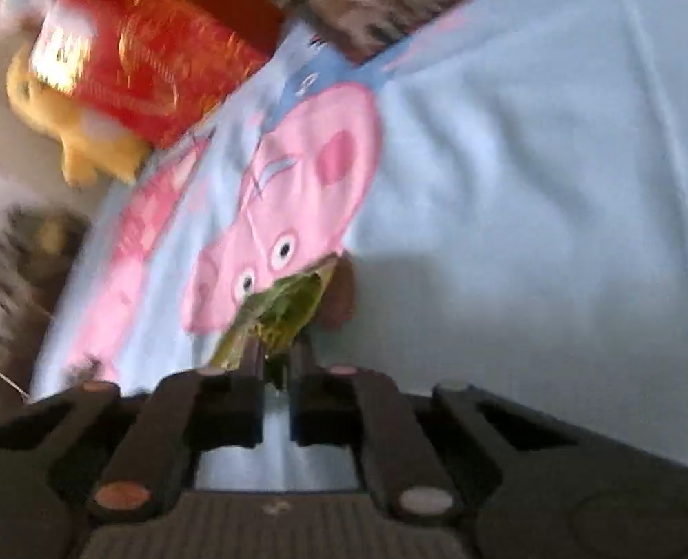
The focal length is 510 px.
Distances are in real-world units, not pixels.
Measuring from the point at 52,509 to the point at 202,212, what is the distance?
30.2 cm

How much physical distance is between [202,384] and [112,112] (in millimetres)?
506

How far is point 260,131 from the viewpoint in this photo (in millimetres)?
315

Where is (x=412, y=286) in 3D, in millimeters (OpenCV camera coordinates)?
(21, 2, 156)

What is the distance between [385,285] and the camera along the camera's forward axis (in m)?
0.165

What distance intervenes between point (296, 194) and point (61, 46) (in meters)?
0.358

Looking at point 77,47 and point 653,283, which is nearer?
point 653,283

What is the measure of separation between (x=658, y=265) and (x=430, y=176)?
0.088 metres

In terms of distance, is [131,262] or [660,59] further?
[131,262]

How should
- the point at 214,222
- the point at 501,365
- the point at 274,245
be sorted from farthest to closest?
the point at 214,222 > the point at 274,245 > the point at 501,365

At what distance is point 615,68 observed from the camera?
4.83 inches

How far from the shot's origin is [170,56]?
42.2 centimetres

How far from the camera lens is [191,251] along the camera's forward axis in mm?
315

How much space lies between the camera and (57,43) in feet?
1.336

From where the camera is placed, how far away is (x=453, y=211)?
0.155m

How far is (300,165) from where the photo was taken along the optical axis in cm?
24.8

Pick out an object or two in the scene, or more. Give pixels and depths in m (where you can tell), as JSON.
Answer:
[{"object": "red bag", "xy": [148, 60], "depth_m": 0.425}, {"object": "sheet", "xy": [562, 198], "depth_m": 0.125}, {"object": "yellow plush toy", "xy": [79, 129], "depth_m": 0.531}, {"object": "green snack packet", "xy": [279, 312]}]

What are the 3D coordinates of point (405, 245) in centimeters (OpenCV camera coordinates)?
(2.0, -1.1, 16.6)
